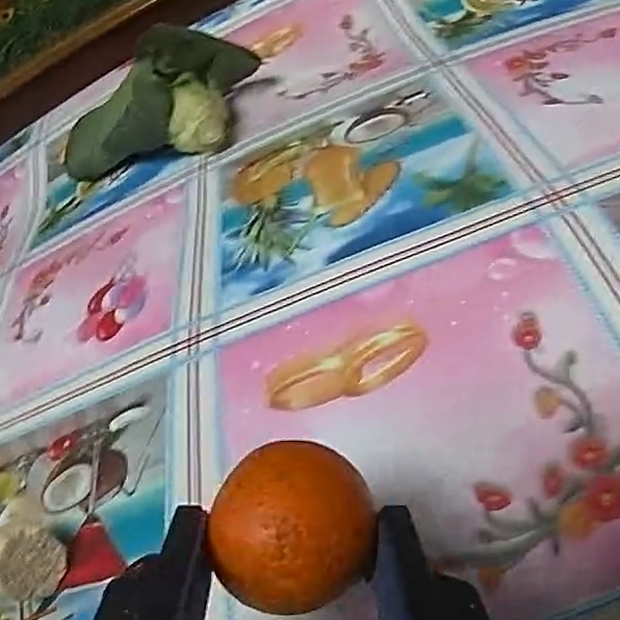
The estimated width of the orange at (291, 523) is 1.2 inches.
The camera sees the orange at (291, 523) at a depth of 4.2 inches.
